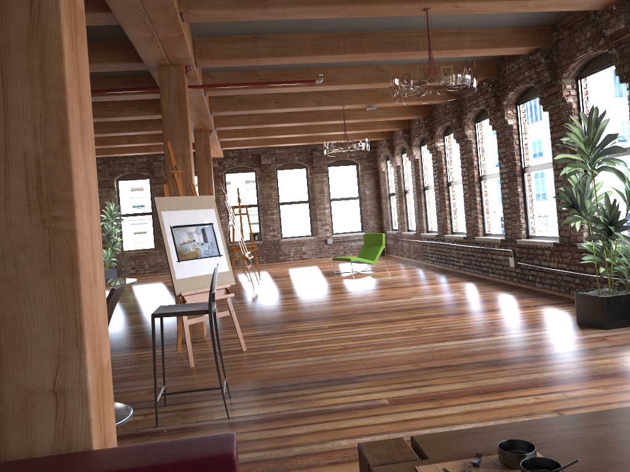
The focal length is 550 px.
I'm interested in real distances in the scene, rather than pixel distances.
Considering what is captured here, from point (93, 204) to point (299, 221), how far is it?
1376cm

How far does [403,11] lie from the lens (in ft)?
16.9

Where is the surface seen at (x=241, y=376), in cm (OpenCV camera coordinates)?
(-60, 136, 448)

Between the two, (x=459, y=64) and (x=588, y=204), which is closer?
(x=459, y=64)

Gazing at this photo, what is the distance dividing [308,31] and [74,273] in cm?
510

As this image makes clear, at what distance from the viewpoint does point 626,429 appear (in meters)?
1.64

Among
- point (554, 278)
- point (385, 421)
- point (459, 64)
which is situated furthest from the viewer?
point (554, 278)

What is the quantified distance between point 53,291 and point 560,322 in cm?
508

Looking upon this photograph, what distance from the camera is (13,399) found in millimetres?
1711

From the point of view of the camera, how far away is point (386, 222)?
15.4m

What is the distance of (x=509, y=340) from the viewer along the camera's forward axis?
494 centimetres

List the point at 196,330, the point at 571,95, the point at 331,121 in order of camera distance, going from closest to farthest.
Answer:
the point at 196,330
the point at 571,95
the point at 331,121

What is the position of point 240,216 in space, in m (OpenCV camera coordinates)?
(-1.84, 0.13, 13.55)

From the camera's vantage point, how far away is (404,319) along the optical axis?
6247 mm

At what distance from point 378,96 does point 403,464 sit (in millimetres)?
8389

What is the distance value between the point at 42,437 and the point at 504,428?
1.46 m

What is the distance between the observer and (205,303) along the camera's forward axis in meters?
3.86

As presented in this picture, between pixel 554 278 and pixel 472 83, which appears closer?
pixel 472 83

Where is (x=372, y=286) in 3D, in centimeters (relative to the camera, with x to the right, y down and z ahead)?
(97, 129, 923)

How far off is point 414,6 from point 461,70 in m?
0.80

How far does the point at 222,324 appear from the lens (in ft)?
22.5

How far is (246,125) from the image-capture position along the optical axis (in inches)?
417

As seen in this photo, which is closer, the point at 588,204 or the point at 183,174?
the point at 588,204
